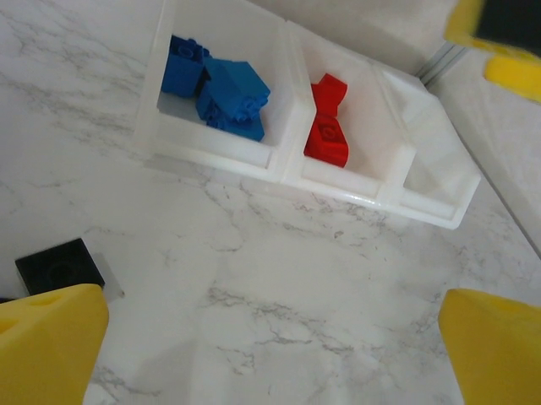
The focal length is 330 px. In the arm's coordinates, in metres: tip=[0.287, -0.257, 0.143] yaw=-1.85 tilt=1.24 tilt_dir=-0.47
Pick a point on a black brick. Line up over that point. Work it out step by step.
Black brick: pixel (59, 265)
Spot straight below the gripper: (158, 379)
Offset right in the image ≈ -0.067 m
Offset up in the image ≈ 0.043 m
Image right, in the arm's axes = (cos(yaw), sin(yaw)) = (cos(-1.85), sin(-1.85)) = (-0.276, -0.961)
Image up, in the arm's axes = (-sin(yaw), cos(yaw)) = (0.961, -0.276)
Move = offset right · image right + offset up · image up = -0.067 · (-0.276, -0.961) + 0.043 · (0.961, -0.276) = (0.060, 0.053) m
Goal = tip + move = (0.287, -0.257) + (0.060, 0.053) = (0.347, -0.204) m
Distance to move = √(0.060² + 0.053²) = 0.080 m
Lined up before the move (within 0.02 m)? 0.080 ≥ 0.02, so no
